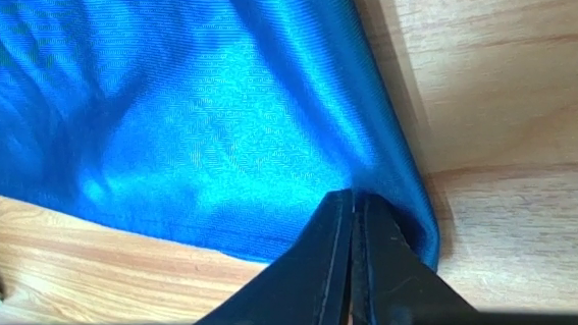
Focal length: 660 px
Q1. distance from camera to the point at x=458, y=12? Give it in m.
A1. ~0.106 m

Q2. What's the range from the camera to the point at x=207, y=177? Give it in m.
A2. ~0.184 m

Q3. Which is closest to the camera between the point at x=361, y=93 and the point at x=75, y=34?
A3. the point at x=361, y=93

